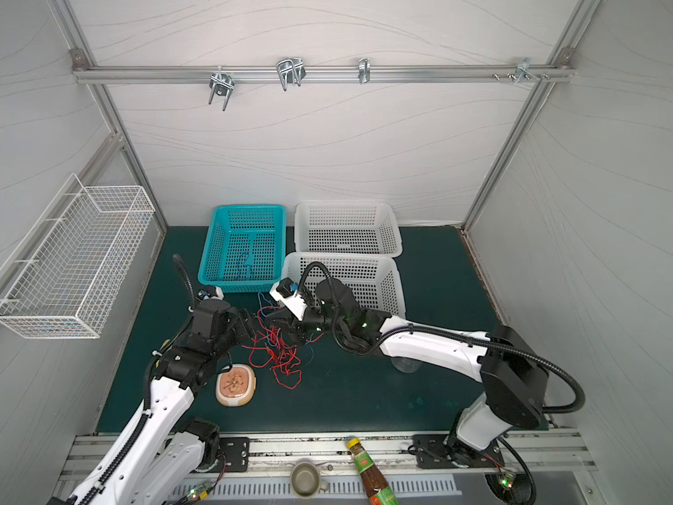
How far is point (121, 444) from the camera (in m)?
0.440
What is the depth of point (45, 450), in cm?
68.3
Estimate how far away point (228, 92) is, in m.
0.804
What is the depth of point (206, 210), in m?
1.189
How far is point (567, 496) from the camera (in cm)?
71.2
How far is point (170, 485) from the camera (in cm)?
55.1
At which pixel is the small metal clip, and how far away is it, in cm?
(364, 72), 80.3 cm
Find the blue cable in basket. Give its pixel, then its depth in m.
(255, 261), 1.134 m
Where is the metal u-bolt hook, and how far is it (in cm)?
(223, 83), 83.2 cm
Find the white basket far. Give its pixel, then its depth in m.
(366, 228), 1.233 m
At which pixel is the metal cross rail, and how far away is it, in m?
(81, 74), 0.789 m
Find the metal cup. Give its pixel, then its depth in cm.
(306, 482), 71.2 cm
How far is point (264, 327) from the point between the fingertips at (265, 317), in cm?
8.0
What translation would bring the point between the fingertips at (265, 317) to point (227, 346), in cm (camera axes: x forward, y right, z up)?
-10.3, -6.5, -3.8
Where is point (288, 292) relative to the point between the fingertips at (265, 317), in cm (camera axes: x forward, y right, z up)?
-9.8, 6.0, 7.1
